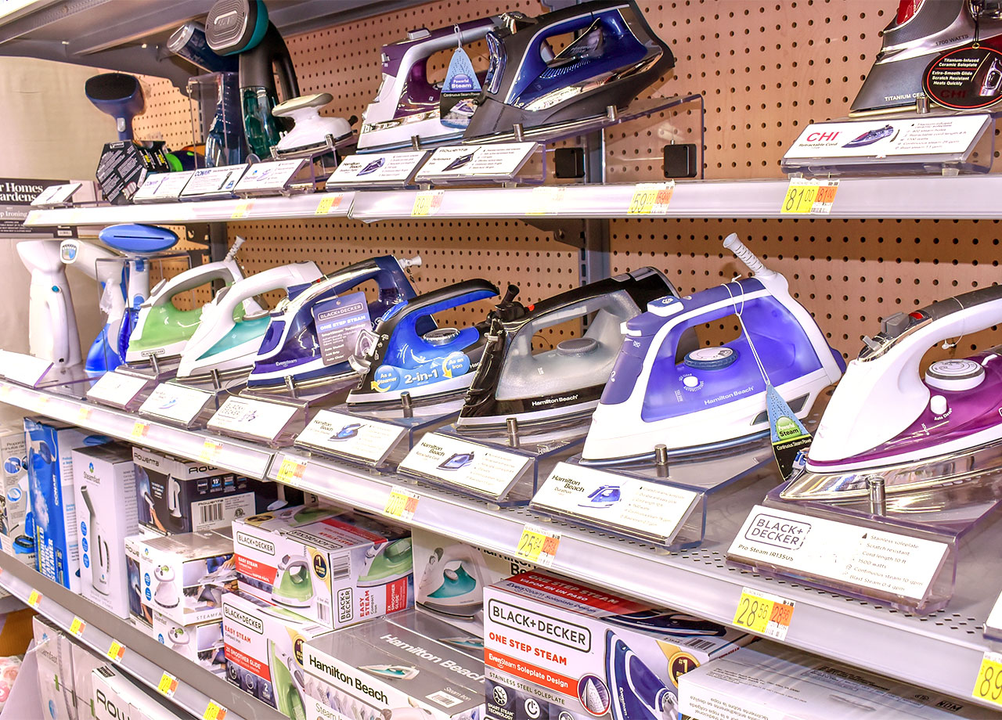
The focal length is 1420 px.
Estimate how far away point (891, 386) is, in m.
1.237
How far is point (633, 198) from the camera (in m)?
1.341
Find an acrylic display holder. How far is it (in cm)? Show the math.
Pixel: (654, 496)
Edge pixels: (529, 508), (773, 484)
Apparent span = sqrt((773 - 529)**2 + (508 - 484)**2) = 245 px
Actual span ~ 22.9 cm
Distance = focal length * actual span / apparent span = 1420 * 22.9 / 245 = 132.7 cm
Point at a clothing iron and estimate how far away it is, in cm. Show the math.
Pixel: (709, 375)
Edge pixels: (582, 452), (809, 315)
Apparent span = sqrt((809 - 582)**2 + (452 - 315)**2) = 265 px
Actual span ~ 26.7 cm
Distance = focal length * actual span / apparent span = 1420 * 26.7 / 265 = 143.1 cm
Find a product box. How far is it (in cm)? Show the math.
Pixel: (325, 564)
Edge pixels: (235, 545), (413, 580)
Apparent span = sqrt((413 - 235)**2 + (580 - 545)**2) = 181 px
Actual span ~ 22.6 cm
Distance = focal length * actual span / apparent span = 1420 * 22.6 / 181 = 177.3 cm
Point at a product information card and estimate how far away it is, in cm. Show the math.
Pixel: (840, 552)
Edge pixels: (737, 534), (938, 570)
Apparent span = sqrt((938 - 737)**2 + (570 - 534)**2) = 204 px
Actual span ~ 16.7 cm
Distance = focal length * actual span / apparent span = 1420 * 16.7 / 204 = 116.2 cm
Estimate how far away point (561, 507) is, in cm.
134.5
